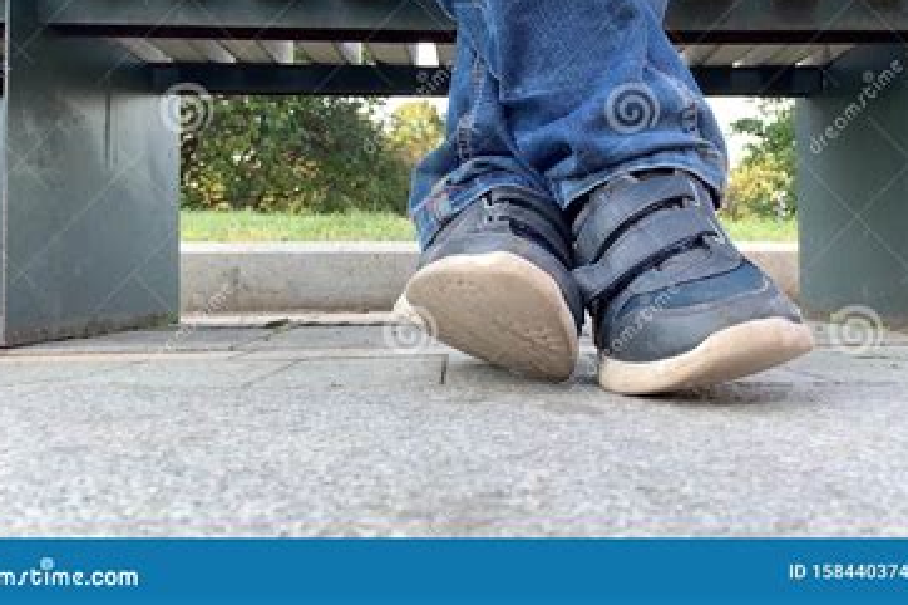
What is the depth value of the bench leg seen at (891, 187)? A rough figure will do. 1.15 meters
What is the depth value of the navy blue sneaker seen at (675, 289)? A rough figure will do. 0.74 meters
What is the depth value of the shoe sole seen at (711, 360)? A rough figure will do. 0.72 meters
